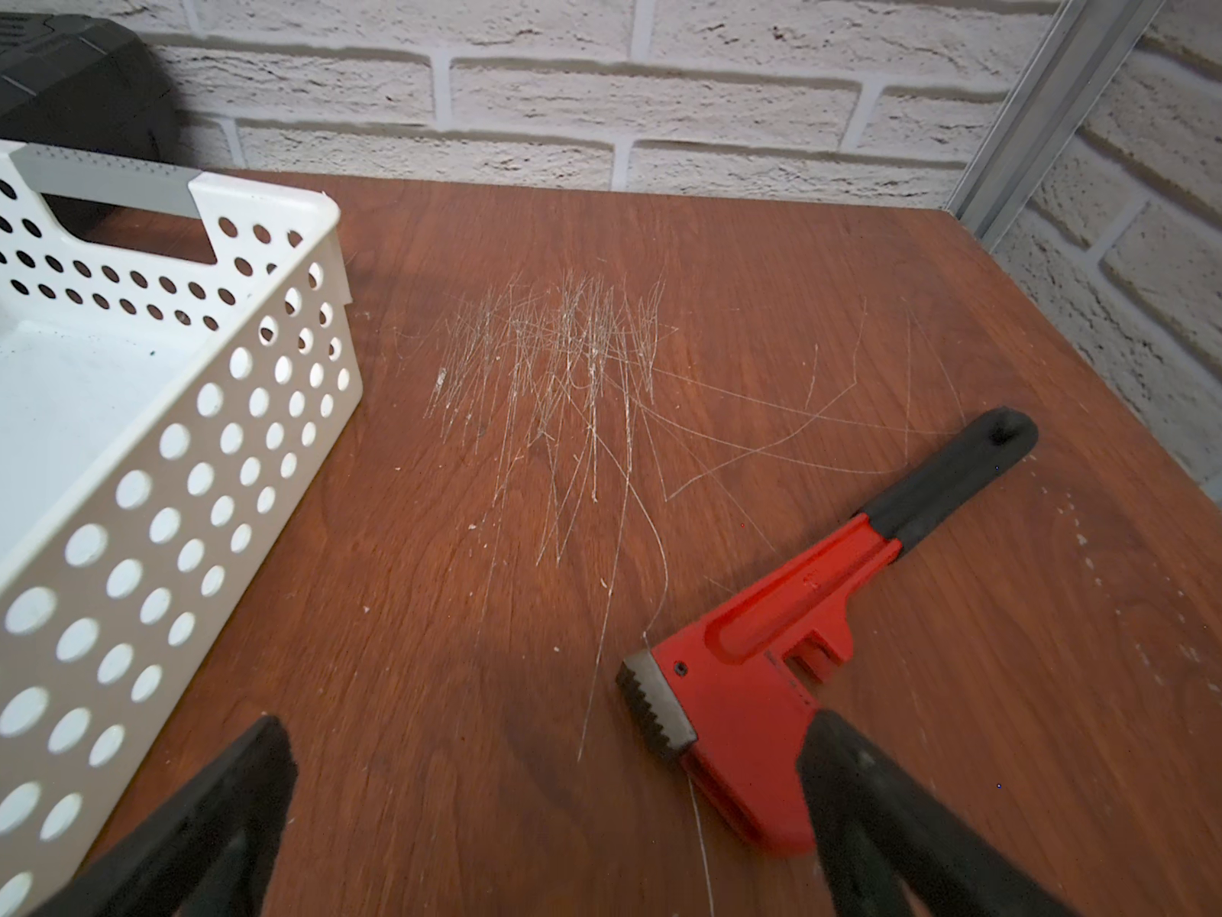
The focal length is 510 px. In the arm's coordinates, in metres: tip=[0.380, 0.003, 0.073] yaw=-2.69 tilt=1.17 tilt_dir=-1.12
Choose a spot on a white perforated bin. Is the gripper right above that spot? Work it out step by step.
White perforated bin: pixel (97, 406)
Going straight down, the gripper lands at: (541, 799)
Error right in the picture ≈ -0.197 m
Error up in the picture ≈ 0.138 m
Picture right, in the arm's axes = (cos(yaw), sin(yaw)) = (cos(-2.69), sin(-2.69)) = (-0.900, -0.436)
Picture up, in the arm's axes = (-sin(yaw), cos(yaw)) = (0.436, -0.900)
Move = error right × picture right + error up × picture up = -0.197 × (-0.900, -0.436) + 0.138 × (0.436, -0.900) = (0.237, -0.038) m
Goal = tip + move = (0.380, 0.003) + (0.237, -0.038) = (0.617, -0.035) m
Length of the move = √(0.237² + (-0.038)²) = 0.240 m
Lined up (within 0.02 m)? 0.240 ≥ 0.02, so no
